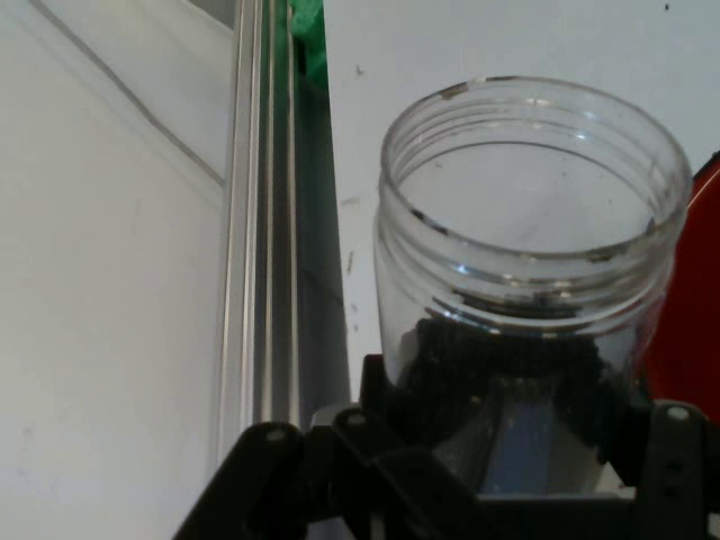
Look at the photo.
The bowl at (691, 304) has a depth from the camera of 25.1 cm.
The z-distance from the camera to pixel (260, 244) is 65.0 cm.
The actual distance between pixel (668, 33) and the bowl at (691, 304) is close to 17.9 cm.
